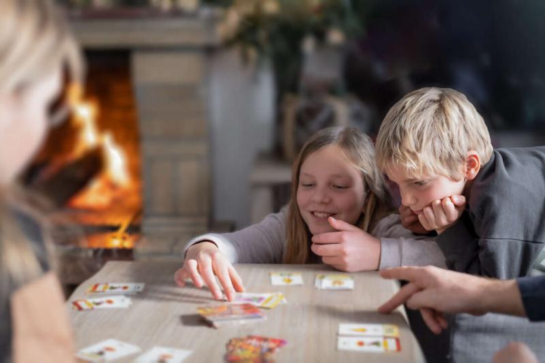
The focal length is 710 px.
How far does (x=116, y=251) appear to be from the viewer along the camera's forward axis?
3.42 meters

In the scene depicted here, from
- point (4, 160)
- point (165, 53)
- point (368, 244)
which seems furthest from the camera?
point (165, 53)

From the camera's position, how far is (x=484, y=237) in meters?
1.52

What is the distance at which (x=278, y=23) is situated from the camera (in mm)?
3711

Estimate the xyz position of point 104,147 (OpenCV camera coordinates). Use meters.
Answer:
(-0.97, -0.20, 4.08)

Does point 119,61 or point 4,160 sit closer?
point 4,160

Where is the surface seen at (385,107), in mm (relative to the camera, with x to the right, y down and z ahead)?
(604, -395, 3756)

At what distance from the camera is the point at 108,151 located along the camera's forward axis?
4078mm

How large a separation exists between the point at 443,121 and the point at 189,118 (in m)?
2.31

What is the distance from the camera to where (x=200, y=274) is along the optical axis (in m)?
1.50

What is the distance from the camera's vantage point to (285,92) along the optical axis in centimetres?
387

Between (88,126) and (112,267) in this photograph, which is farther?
(88,126)

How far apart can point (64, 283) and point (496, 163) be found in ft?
6.48

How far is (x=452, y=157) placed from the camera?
5.15ft

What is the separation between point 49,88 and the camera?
30.9 inches

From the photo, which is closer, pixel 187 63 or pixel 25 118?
pixel 25 118

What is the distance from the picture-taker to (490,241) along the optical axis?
151cm

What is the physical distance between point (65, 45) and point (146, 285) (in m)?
0.82

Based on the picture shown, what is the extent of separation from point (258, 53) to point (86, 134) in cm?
113

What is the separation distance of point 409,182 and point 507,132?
8.06 feet

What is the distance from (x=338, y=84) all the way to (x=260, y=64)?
1.41 ft

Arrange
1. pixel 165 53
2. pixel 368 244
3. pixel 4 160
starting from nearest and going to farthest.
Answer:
pixel 4 160, pixel 368 244, pixel 165 53

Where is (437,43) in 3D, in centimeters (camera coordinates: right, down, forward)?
(87, -73, 372)
